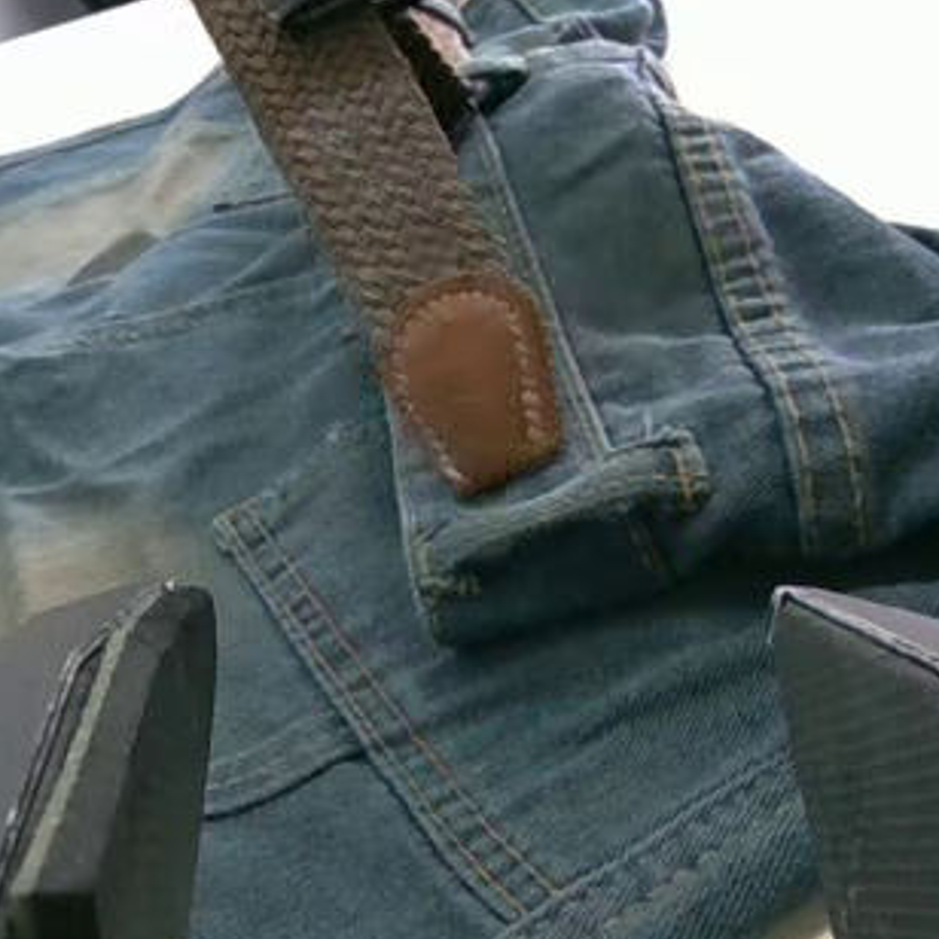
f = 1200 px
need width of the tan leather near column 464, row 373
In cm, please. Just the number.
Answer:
3.0
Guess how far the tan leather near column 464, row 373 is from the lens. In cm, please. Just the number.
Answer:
23.5
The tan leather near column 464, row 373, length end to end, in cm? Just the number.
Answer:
4.3
